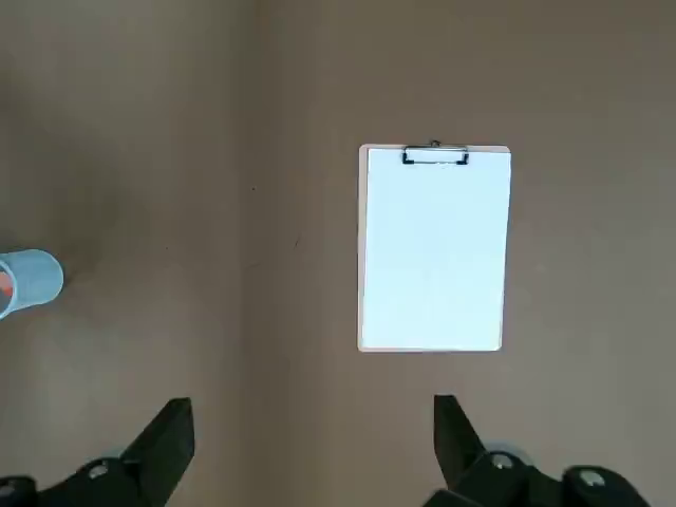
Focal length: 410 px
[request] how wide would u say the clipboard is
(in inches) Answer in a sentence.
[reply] The breadth of the clipboard is about 8.7 inches.
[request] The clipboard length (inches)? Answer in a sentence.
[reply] The real-world length of the clipboard comes to approximately 12.3 inches.
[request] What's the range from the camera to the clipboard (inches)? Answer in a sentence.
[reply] In camera coordinates, the clipboard has a depth of 23.8 inches.
